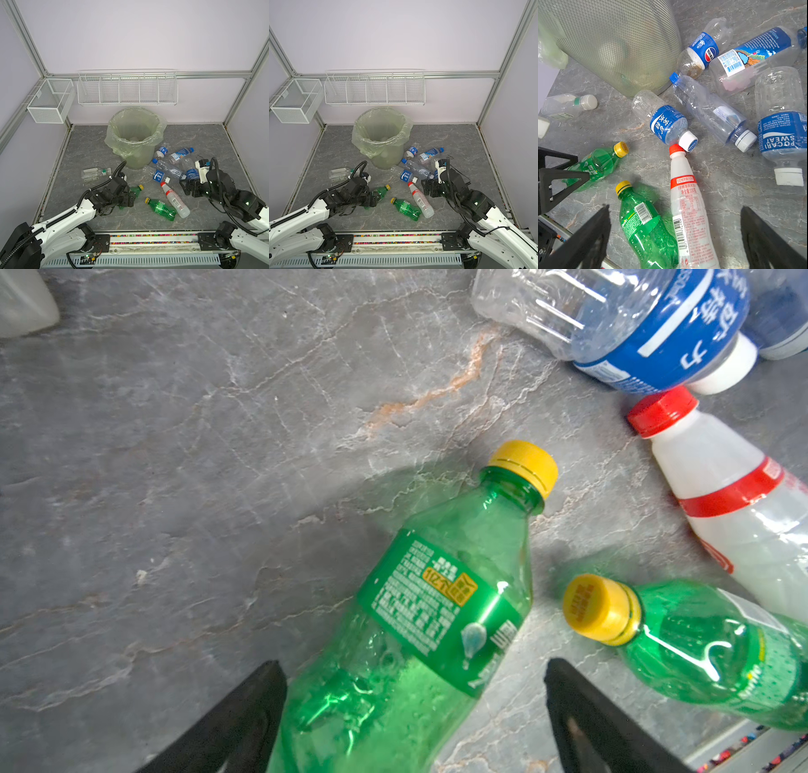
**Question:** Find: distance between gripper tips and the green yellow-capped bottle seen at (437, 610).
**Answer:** 2.5 cm.

